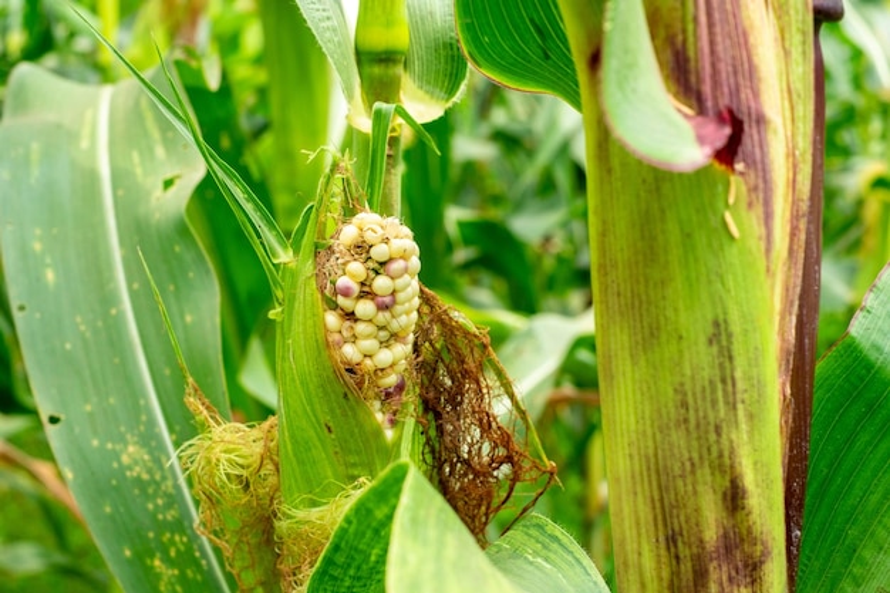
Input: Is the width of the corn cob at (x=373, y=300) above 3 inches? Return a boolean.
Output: False
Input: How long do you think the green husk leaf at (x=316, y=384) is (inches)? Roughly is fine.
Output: 6
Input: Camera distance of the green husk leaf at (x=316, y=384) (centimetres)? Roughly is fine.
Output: 65
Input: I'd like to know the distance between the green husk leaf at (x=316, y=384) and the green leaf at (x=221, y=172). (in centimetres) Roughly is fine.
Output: 11
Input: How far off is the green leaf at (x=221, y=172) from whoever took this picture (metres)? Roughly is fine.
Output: 0.65
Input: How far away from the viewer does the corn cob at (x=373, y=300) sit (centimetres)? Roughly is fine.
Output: 64
